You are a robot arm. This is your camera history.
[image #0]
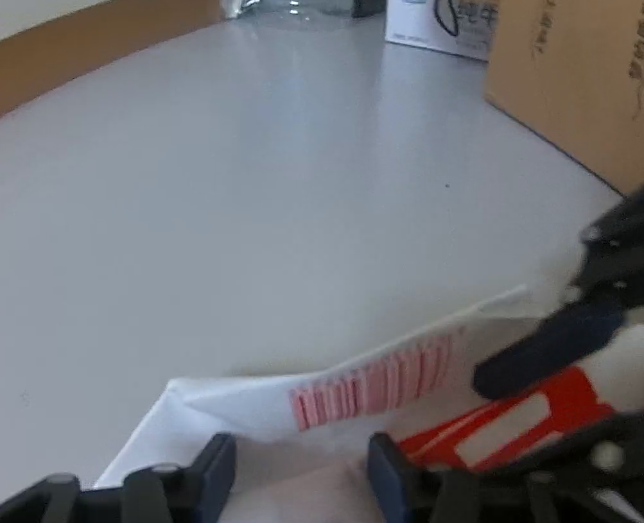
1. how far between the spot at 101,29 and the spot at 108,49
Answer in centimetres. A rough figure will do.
That's roughly 4 cm.
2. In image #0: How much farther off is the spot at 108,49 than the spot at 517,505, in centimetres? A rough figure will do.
Looks like 53 cm.
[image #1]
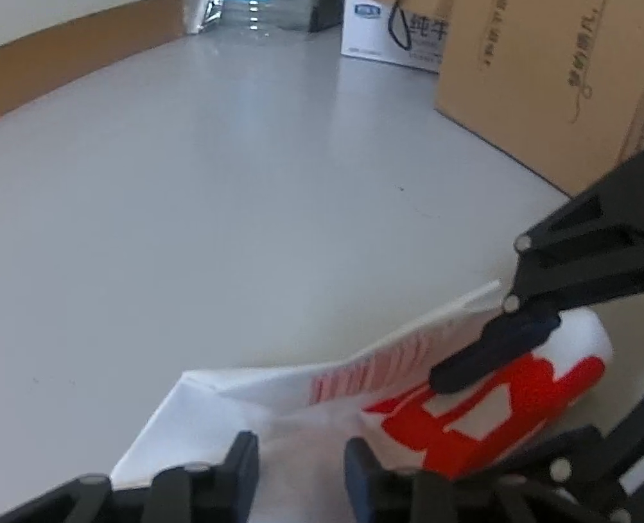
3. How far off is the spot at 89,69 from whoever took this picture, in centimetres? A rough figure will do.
The depth is 65 cm.
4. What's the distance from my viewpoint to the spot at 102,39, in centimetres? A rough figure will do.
Around 65 cm.
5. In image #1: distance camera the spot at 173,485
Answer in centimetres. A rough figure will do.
The spot at 173,485 sits about 9 cm away.
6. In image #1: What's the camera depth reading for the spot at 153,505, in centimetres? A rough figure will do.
Close to 8 cm.
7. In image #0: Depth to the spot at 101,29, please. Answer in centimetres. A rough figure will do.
Maybe 59 cm.
